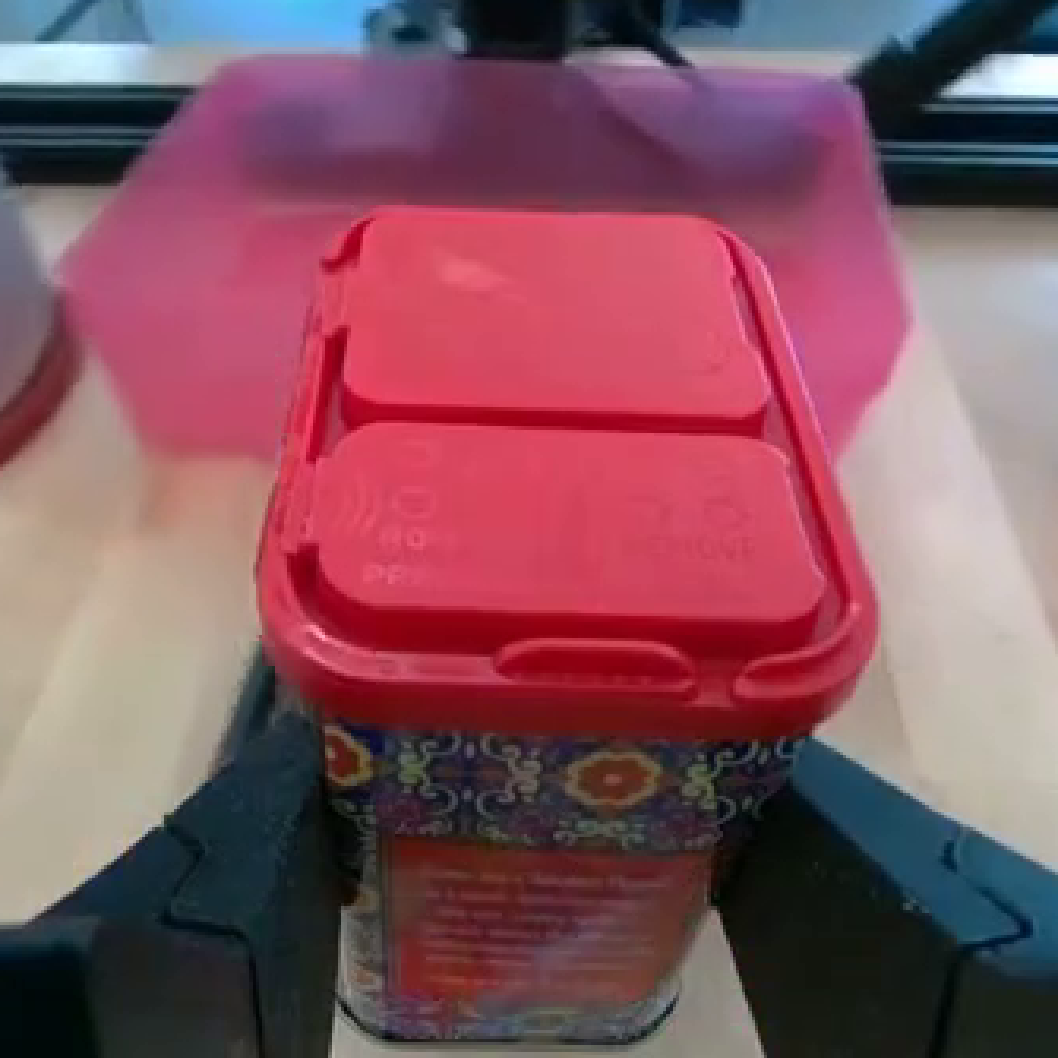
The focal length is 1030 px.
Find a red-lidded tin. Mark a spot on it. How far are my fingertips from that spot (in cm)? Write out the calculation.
Where the fingertips would meet: pixel (529, 736), depth ~ 11.0 cm
Red-lidded tin: pixel (570, 604), depth ~ 6.7 cm
Forward = object depth - fingertip depth = 6.7 - 11.0 = -4.3 cm
Right of the fingertips ~ -0.1 cm
Down from the fingertips ~ -1.6 cm
Distance = sqrt(forward**2 + right**2 + down**2) = sqrt((-4.3)**2 + (-0.1)**2 + (-1.6)**2) = 4.6 cm
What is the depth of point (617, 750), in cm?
7.4
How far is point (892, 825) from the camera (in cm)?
7.5
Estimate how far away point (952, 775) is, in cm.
25.4
